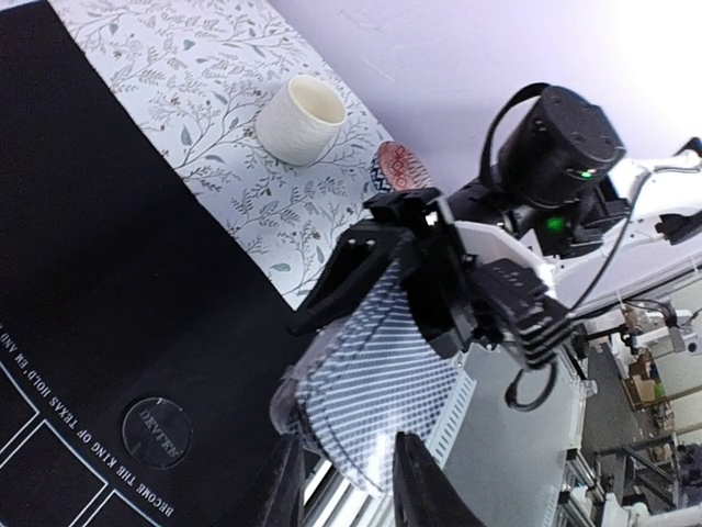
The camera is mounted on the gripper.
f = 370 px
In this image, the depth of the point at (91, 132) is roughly 31.8cm.
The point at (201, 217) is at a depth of 37.0cm.
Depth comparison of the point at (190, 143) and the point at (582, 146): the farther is the point at (190, 143).
